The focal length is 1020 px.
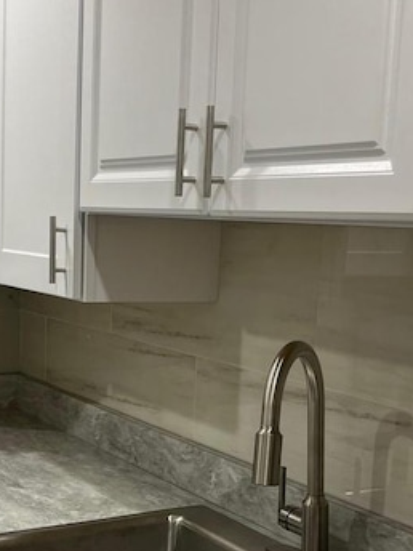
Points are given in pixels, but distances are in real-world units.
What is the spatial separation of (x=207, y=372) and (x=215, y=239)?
268mm

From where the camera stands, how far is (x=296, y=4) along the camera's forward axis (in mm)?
1350

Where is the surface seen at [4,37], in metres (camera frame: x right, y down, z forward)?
(-0.43, -0.50, 2.23)

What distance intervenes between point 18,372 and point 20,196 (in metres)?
0.90

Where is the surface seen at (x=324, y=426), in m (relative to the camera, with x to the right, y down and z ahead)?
(0.18, 0.24, 1.59)

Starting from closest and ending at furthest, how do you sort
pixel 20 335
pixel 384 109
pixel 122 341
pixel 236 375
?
pixel 384 109
pixel 236 375
pixel 122 341
pixel 20 335

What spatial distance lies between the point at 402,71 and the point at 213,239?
94 centimetres

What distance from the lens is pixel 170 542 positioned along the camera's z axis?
1.86m

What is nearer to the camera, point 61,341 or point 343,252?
point 343,252

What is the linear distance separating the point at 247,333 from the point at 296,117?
71cm

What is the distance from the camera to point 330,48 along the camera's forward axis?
1.29 m

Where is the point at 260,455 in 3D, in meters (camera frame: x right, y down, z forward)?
(0.08, 0.26, 1.44)

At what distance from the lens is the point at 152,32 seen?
1676 mm

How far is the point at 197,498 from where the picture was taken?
2.02 m

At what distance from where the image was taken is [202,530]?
1812 mm

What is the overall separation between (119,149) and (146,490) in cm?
71

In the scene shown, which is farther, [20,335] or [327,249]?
[20,335]

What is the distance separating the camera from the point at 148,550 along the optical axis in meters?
1.85

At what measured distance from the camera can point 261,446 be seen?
1446 mm

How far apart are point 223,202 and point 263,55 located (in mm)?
209

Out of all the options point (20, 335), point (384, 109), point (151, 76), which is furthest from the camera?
point (20, 335)

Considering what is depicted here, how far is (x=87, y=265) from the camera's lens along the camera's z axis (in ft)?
6.34

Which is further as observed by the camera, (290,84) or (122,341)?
(122,341)
